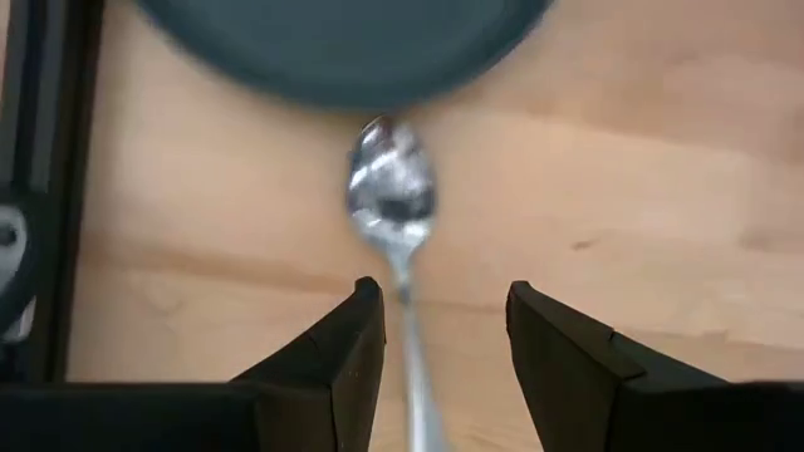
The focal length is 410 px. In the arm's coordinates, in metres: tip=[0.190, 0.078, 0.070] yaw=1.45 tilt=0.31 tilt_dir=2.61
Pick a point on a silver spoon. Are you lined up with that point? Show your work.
Silver spoon: at (392, 181)
Spot straight below the gripper: (406, 261)
Offset right in the image ≈ -0.007 m
Offset up in the image ≈ 0.036 m
Image right, in the arm's axes = (cos(yaw), sin(yaw)) = (cos(1.45), sin(1.45)) = (0.121, 0.993)
Image up, in the arm's axes = (-sin(yaw), cos(yaw)) = (-0.993, 0.121)
Move = offset right × image right + offset up × image up = -0.007 × (0.121, 0.993) + 0.036 × (-0.993, 0.121) = (-0.037, -0.003) m
New position = tip + move = (0.190, 0.078) + (-0.037, -0.003) = (0.153, 0.075) m
Length of the move = √((-0.037)² + (-0.003)²) = 0.037 m
Lined up (within 0.02 m)? 0.037 ≥ 0.02, so no
